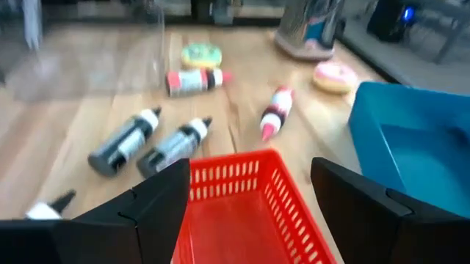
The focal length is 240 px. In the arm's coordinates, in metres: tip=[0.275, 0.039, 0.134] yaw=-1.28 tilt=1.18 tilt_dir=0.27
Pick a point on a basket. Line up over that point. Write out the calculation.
Basket: at (236, 198)
Going straight down, the gripper lands: below the image
Error right in the image ≈ -0.002 m
Error up in the image ≈ 0.078 m
Image right, in the arm's axes = (cos(yaw), sin(yaw)) = (cos(-1.28), sin(-1.28)) = (0.287, -0.958)
Image up, in the arm's axes = (-sin(yaw), cos(yaw)) = (0.958, 0.287)
Move = error right × image right + error up × image up = -0.002 × (0.287, -0.958) + 0.078 × (0.958, 0.287) = (0.074, 0.024) m
Target = tip + move = (0.275, 0.039) + (0.074, 0.024) = (0.349, 0.063) m
Length of the move = √(0.074² + 0.024²) = 0.078 m
Lined up before the move (within 0.02 m)? 0.078 ≥ 0.02, so no
